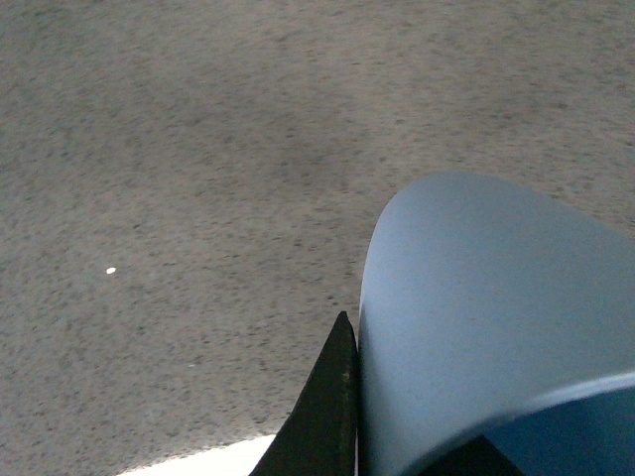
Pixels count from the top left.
Operator: Between the point at <83, 266> and the point at <424, 329>, how far is it, in mm? Roughly is fine.
Robot: about 273 mm
Operator: Is distance camera to the point at <369, 174> smaller than 600 mm?
Robot: yes
Operator: Of the point at <362, 157> and the point at <424, 329>, which sits deeper in the scene?
Robot: the point at <362, 157>
Operator: the camera and the point at <230, 190> less than 400 mm apart?
Robot: yes
Operator: Estimate depth: the point at <478, 80>. (Unit: mm) Roughly is fine.
Robot: about 253 mm
Operator: Where along the depth axis is the point at <313, 319>, counting from the camera, in mm? Roughly is fine.
Robot: about 264 mm
Operator: Depth reading at the point at <83, 266>, in mm? Roughly is fine.
Robot: about 274 mm
